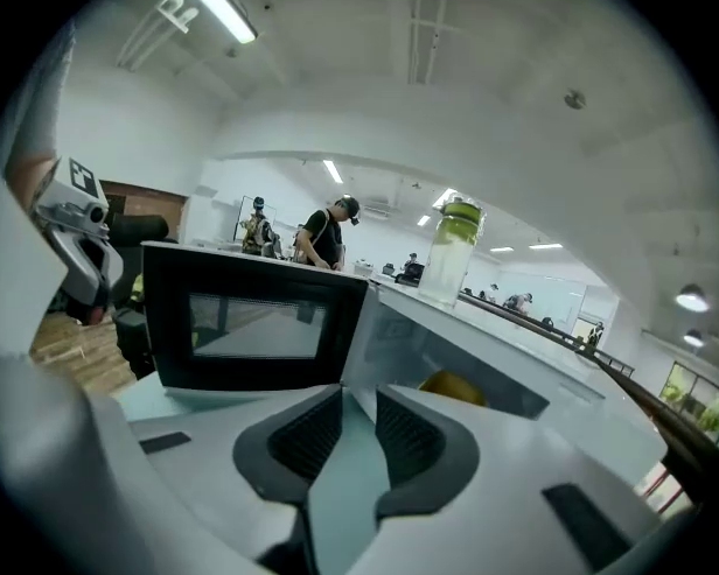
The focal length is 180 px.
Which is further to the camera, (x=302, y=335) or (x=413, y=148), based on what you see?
(x=413, y=148)

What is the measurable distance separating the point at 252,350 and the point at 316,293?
0.146 meters

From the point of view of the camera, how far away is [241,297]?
0.222 m

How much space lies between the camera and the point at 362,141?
1.652 metres

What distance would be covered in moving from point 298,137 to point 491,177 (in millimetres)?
2317

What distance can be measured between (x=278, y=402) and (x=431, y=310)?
0.663 feet

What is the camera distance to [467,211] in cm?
22.8

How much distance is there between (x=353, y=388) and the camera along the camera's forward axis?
0.332 m

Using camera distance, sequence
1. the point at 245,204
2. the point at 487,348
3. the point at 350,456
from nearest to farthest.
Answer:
the point at 487,348 < the point at 350,456 < the point at 245,204

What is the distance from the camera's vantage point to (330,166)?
3.730 meters

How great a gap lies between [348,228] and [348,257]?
3.404 feet

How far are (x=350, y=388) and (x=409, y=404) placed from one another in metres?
0.307

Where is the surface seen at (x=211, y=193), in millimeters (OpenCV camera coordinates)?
(-2409, -1573, 2198)

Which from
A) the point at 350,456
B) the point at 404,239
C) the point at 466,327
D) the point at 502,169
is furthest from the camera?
the point at 404,239

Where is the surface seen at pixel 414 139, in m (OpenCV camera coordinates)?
(0.597, -1.619, 1.555)

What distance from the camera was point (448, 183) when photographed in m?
1.707

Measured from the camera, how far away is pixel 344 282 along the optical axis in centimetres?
28.5

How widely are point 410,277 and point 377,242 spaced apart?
4108mm

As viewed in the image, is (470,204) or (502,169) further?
(502,169)

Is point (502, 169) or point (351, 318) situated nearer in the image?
point (351, 318)

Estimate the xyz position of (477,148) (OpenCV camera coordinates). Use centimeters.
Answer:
(130.4, -155.5, 144.7)

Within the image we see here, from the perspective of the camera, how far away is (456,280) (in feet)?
0.808

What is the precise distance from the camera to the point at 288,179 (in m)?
4.005
